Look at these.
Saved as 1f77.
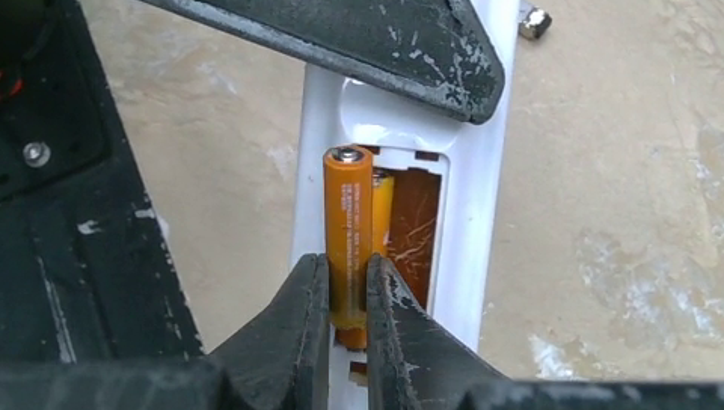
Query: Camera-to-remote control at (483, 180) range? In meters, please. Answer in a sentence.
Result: From the lens, the remote control at (483, 180) is about 0.151 m away.
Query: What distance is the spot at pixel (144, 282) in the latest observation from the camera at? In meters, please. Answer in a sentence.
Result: By my estimate, the spot at pixel (144, 282) in the latest observation is 0.323 m from the camera.
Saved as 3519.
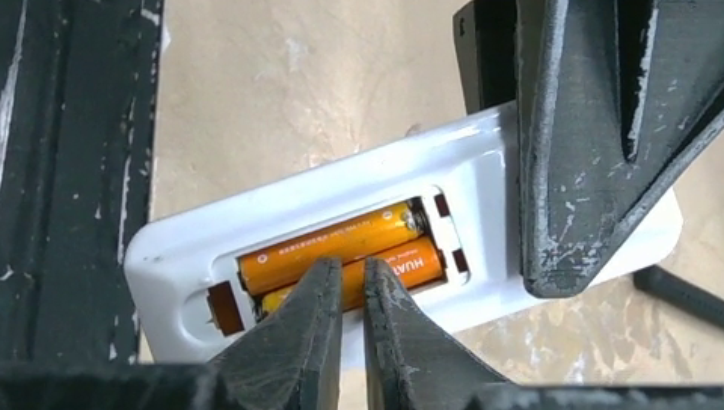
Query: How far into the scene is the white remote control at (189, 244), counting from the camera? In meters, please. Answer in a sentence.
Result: The white remote control at (189, 244) has a depth from the camera of 0.144 m.
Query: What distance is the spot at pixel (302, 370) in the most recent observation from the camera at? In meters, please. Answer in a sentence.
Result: The spot at pixel (302, 370) in the most recent observation has a depth from the camera of 0.082 m.
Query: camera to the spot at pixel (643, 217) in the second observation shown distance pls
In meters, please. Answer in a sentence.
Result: In camera coordinates, the spot at pixel (643, 217) in the second observation shown has a depth of 0.145 m.
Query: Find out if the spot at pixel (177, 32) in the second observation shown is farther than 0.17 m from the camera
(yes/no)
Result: yes
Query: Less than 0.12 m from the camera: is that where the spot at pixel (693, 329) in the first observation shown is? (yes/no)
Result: no
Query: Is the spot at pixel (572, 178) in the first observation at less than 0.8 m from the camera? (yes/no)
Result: yes
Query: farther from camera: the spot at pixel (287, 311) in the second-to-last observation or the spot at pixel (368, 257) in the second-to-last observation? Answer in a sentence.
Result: Of the spot at pixel (287, 311) in the second-to-last observation and the spot at pixel (368, 257) in the second-to-last observation, the one sitting further away is the spot at pixel (368, 257) in the second-to-last observation.
